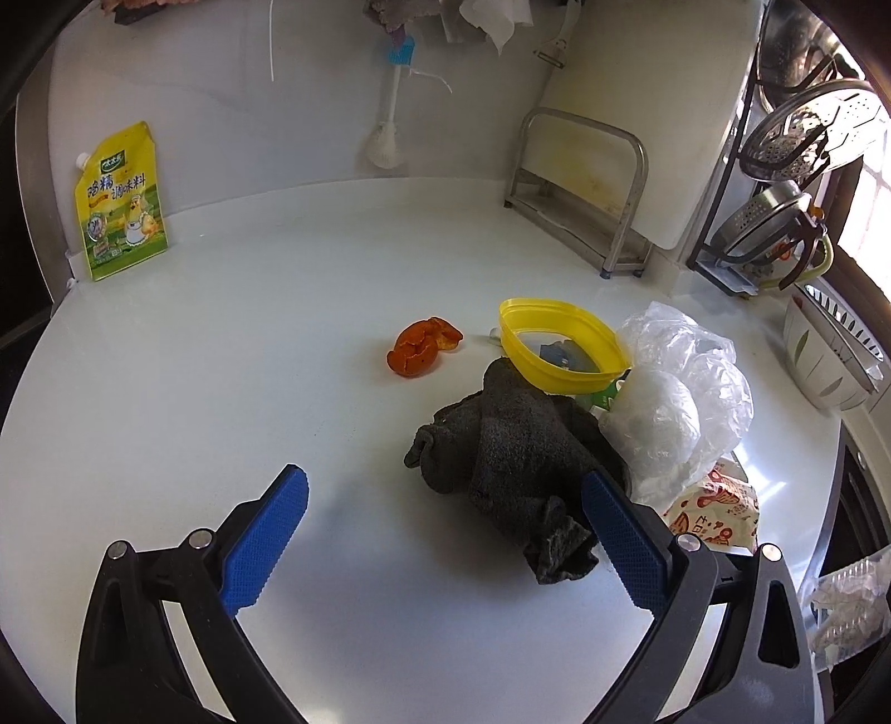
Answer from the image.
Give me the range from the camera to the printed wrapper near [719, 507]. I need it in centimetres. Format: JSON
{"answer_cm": 12.6}
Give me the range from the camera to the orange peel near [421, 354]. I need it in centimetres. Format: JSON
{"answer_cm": 19.3}
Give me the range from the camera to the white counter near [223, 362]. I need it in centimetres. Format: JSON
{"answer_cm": 19.2}
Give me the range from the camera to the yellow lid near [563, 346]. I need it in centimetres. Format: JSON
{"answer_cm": 19.2}
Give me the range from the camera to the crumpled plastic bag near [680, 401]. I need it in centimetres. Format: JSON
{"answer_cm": 11.4}
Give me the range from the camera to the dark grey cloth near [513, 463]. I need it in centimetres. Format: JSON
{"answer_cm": 12.5}
